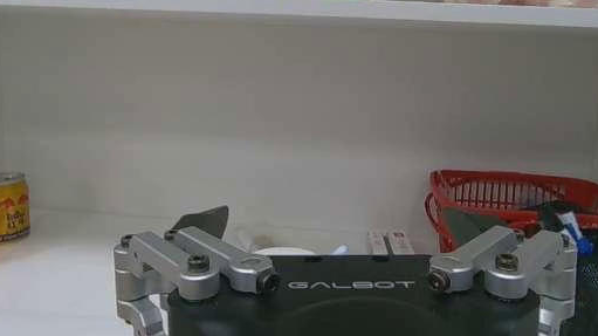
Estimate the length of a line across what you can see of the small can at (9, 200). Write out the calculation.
Physical size ≈ 9.5 cm
Endpoints: (8, 172), (11, 239)
Apparent size = √((11 - 8)² + (239 - 172)²) = 67 px
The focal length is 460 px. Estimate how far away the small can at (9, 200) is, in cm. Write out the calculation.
Depth = focal length · physical size / apparent size = 460 · 9.5 / 67 = 65.2 cm
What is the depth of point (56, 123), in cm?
76.8
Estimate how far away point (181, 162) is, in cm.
75.8
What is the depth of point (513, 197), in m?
0.707
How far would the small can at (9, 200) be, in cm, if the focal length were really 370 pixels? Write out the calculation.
Depth = focal length · physical size / apparent size = 370 · 9.5 / 67 = 52.5 cm
